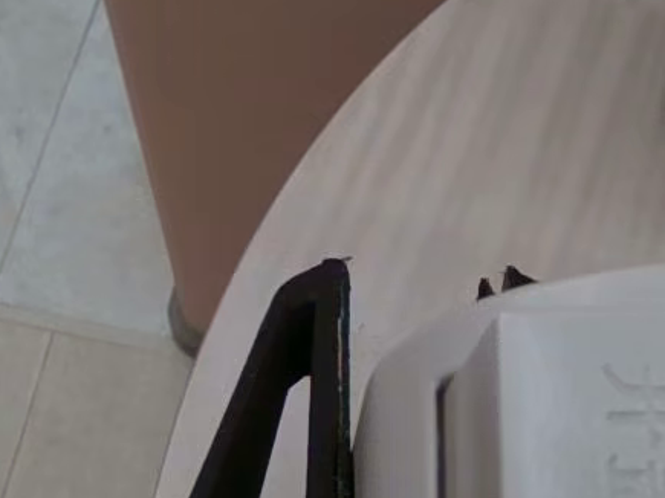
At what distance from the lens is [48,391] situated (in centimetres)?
107.5

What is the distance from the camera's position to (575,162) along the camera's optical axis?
0.299 meters

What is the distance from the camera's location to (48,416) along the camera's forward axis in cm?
106.2

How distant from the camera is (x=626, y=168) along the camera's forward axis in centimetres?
29.9

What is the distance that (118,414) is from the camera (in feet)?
3.499

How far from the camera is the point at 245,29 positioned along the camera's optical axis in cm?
60.3

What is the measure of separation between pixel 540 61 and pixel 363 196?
0.244ft

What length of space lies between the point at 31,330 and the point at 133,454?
7.42 inches

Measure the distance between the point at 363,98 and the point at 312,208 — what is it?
0.137 ft

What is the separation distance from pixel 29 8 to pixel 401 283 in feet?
3.826

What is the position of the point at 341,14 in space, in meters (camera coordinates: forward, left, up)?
(0.574, -0.006, 0.130)

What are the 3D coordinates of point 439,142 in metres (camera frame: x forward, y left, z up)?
(0.301, -0.032, 0.031)

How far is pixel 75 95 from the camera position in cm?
126.2

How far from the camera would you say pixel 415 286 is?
27.9 cm

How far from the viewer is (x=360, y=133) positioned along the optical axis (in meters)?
0.302

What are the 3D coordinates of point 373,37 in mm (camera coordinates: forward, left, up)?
(581, -24, 119)
